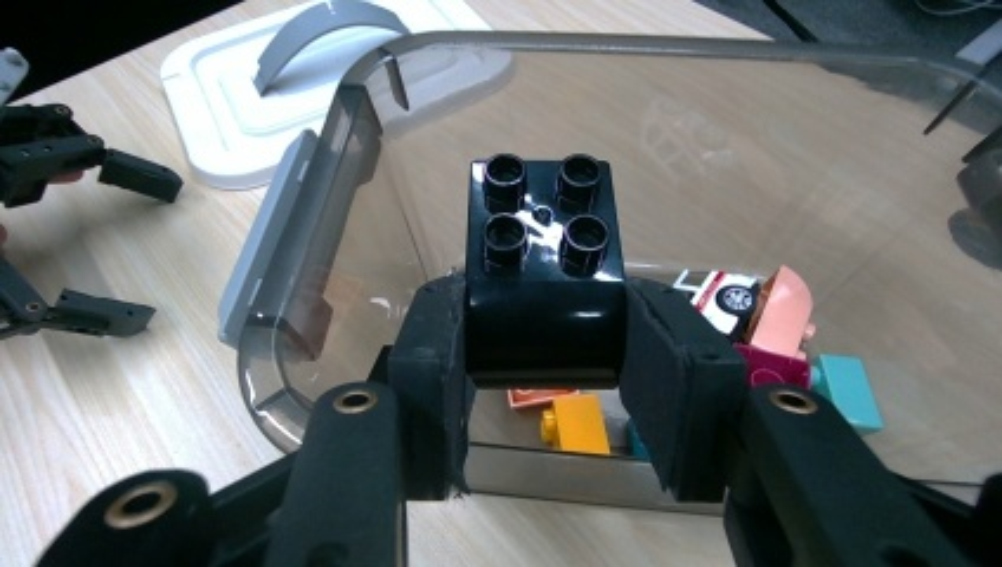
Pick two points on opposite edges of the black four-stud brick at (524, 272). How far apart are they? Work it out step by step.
Physical span ≈ 3.2 cm
Edge pixels: (466, 272), (622, 272)
Span in pixels = 622 - 466 = 156 px
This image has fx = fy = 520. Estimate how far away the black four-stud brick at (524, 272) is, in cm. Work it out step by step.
Depth = focal length × physical span / span in pixels = 520 × 3.2 / 156 = 10.7 cm
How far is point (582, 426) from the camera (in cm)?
21.1
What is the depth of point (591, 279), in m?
0.104
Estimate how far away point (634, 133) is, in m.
0.222
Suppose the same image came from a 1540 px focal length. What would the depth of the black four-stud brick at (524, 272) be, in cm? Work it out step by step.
Depth = focal length × physical span / span in pixels = 1540 × 3.2 / 156 = 31.6 cm
